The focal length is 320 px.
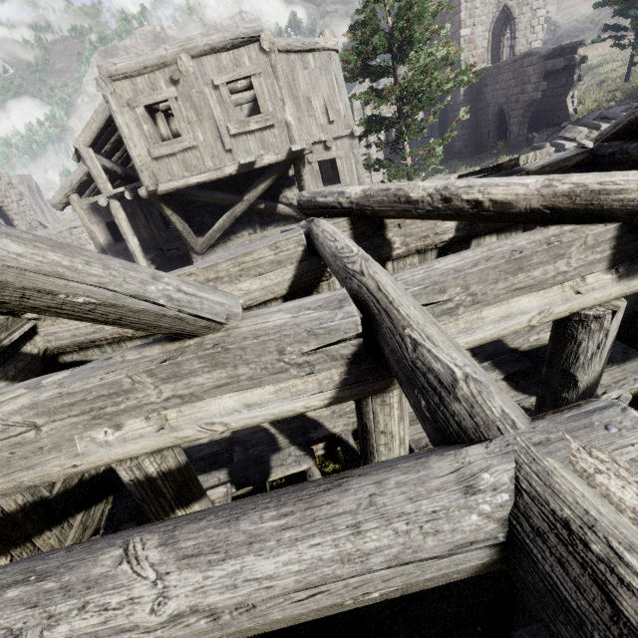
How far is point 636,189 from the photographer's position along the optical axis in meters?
2.52

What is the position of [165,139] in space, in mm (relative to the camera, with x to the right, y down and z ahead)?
(-6206, -7298, 12938)

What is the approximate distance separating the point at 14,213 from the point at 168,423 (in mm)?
32203

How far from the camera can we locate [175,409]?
8.19 ft

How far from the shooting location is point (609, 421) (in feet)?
3.89

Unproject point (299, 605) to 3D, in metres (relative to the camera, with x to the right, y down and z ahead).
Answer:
(-0.06, 0.94, 1.04)

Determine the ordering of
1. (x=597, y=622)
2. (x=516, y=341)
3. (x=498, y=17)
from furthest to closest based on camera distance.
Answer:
(x=498, y=17) > (x=516, y=341) > (x=597, y=622)

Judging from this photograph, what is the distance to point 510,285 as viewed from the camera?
8.96 ft

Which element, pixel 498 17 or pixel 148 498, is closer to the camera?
pixel 148 498

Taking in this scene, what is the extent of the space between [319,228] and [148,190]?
7.49 m

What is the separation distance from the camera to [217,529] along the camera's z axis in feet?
3.74

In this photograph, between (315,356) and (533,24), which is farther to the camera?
(533,24)

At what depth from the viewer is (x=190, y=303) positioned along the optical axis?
2359 mm

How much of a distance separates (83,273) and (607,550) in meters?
2.57

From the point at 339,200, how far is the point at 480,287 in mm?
2670

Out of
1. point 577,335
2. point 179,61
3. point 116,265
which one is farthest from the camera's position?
point 179,61

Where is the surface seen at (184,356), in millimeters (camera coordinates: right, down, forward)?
(-984, 274, 2342)

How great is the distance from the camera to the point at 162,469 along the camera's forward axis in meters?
2.92

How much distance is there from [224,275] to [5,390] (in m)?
2.69

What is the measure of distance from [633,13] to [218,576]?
44.3m

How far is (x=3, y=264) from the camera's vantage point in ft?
5.38

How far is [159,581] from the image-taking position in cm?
106

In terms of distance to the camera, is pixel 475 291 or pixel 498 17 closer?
pixel 475 291
